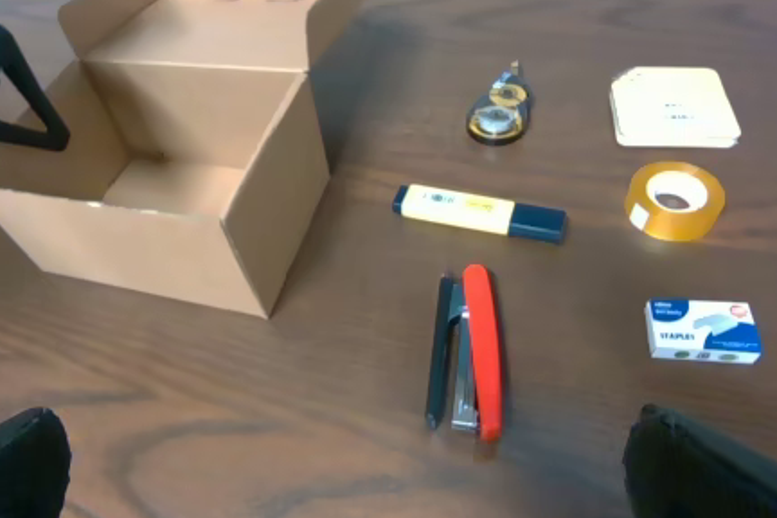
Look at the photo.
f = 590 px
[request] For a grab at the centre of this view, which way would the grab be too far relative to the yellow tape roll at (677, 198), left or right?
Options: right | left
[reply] left
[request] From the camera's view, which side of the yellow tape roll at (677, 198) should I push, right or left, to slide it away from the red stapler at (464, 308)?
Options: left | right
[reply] left
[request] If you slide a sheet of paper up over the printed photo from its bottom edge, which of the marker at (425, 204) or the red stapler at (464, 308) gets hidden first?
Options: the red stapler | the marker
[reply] the red stapler
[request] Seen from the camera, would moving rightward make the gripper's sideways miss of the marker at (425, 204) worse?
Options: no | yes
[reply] no
